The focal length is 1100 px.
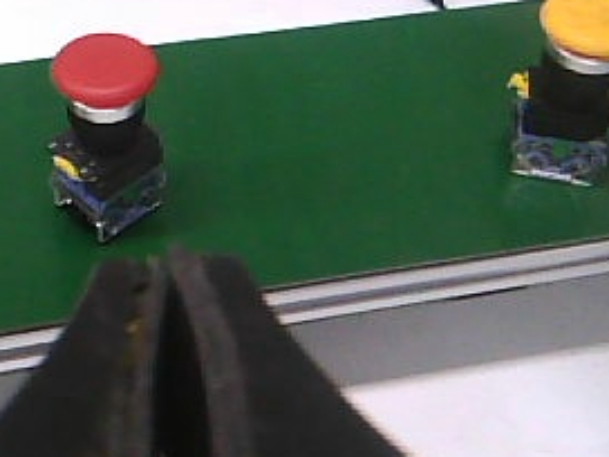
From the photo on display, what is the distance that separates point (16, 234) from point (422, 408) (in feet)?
0.588

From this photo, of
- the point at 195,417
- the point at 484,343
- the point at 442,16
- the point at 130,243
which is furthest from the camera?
the point at 442,16

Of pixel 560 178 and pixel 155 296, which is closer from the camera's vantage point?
pixel 155 296

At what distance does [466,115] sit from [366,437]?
41.4 cm

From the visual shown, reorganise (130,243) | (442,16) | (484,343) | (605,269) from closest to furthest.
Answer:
(130,243), (605,269), (484,343), (442,16)

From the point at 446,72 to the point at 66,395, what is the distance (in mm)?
436

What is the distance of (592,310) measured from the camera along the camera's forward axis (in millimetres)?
515

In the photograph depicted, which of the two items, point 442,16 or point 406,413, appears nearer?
point 406,413

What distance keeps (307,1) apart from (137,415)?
22.96 inches

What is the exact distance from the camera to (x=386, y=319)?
0.500 meters

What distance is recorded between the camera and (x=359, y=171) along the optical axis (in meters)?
0.459

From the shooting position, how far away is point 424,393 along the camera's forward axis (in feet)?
1.563

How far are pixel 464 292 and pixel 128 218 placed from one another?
133mm

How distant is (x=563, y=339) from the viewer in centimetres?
50.2

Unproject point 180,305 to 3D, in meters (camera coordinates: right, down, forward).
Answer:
(-0.012, 0.008, 0.110)

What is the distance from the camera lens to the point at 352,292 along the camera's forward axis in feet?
1.396

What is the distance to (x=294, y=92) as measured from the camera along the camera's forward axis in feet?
1.603

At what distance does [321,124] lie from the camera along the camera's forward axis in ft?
1.561

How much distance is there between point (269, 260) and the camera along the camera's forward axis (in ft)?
1.389

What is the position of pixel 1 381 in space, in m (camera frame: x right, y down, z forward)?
(-0.125, 0.064, 0.455)

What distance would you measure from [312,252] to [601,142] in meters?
0.124

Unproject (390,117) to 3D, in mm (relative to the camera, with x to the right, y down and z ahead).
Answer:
(37, -48, 483)

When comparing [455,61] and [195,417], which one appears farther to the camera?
[455,61]
